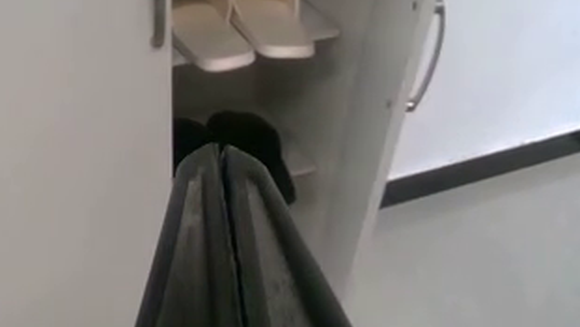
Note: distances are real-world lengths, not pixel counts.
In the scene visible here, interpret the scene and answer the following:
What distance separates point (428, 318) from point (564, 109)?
0.551 metres

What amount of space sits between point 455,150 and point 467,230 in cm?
15.8

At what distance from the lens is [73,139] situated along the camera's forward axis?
49.9cm

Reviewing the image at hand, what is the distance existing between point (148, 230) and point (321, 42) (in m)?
0.275

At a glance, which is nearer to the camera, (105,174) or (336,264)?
(105,174)

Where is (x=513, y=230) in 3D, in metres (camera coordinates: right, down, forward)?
(0.387, 0.120, 1.160)

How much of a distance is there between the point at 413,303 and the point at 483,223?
0.802 ft

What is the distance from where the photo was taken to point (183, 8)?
0.613 meters

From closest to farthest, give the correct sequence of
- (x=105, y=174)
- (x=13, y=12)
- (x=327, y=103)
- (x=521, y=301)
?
(x=13, y=12), (x=105, y=174), (x=327, y=103), (x=521, y=301)

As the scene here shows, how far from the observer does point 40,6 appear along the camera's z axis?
0.423 m

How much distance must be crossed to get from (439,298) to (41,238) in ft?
2.226

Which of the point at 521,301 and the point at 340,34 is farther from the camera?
the point at 521,301

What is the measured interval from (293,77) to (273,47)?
171 mm

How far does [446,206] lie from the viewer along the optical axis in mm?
1168

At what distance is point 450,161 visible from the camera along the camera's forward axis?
3.990ft

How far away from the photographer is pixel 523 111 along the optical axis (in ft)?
4.026

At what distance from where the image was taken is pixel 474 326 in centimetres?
99.0

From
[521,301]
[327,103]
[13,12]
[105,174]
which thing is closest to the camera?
[13,12]

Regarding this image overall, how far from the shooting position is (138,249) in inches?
23.99

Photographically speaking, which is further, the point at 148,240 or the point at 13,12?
the point at 148,240

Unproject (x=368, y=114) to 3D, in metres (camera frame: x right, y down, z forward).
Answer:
(0.075, -0.049, 0.640)

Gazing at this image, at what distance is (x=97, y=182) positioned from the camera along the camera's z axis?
21.15 inches

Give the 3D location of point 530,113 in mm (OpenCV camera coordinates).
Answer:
(440, -92, 1244)
